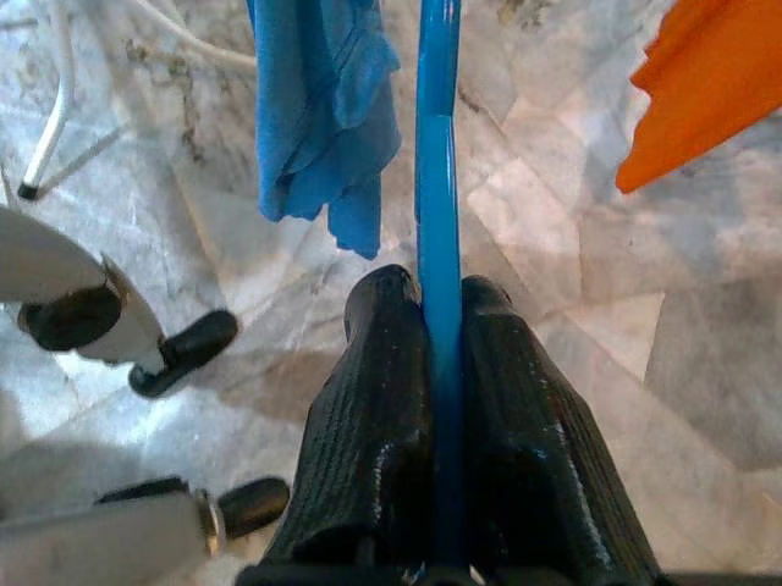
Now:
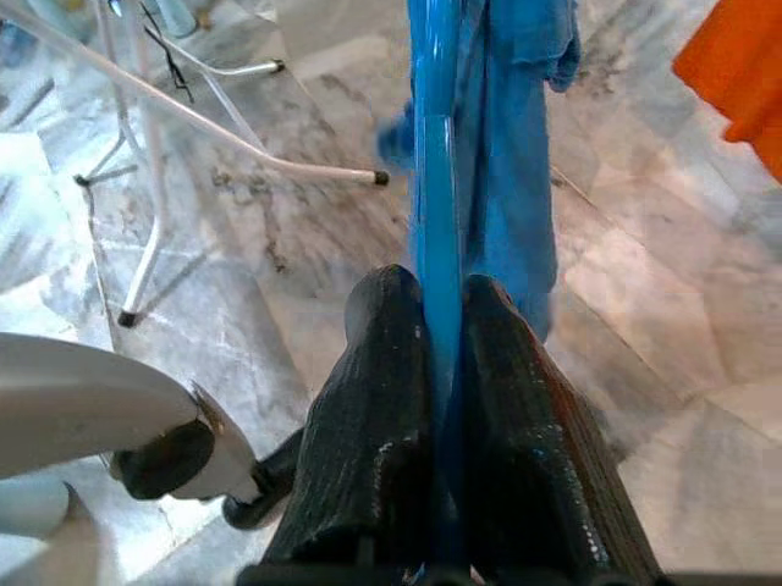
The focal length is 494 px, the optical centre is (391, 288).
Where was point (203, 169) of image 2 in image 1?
[116, 38]
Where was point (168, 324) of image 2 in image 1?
[74, 201]
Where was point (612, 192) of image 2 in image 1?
[522, 124]
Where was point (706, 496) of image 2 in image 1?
hidden
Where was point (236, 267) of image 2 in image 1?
[150, 151]
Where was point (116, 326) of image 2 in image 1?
[15, 198]
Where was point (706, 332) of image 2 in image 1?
[575, 260]
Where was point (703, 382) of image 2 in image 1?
[563, 301]
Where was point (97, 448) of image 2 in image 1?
[5, 296]
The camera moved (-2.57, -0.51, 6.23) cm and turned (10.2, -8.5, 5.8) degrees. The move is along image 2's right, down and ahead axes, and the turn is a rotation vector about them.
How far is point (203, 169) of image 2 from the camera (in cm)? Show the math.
Same point in image 1: (116, 38)
Lens distortion: small
Without the rotation = (116, 38) rotated by (-10.2, 8.5, -5.8) degrees = (203, 174)
Shift in y = 174 − 169 = 5 px, too small to triangulate
Depth ≈ 105.3 cm
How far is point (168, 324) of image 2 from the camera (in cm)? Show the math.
Same point in image 1: (74, 201)
Lens distortion: small
Without the rotation = (74, 201) rotated by (-10.2, 8.5, -5.8) degrees = (169, 319)
Shift in y = 319 − 324 = -5 px, too small to triangulate
Depth ≈ 87.1 cm
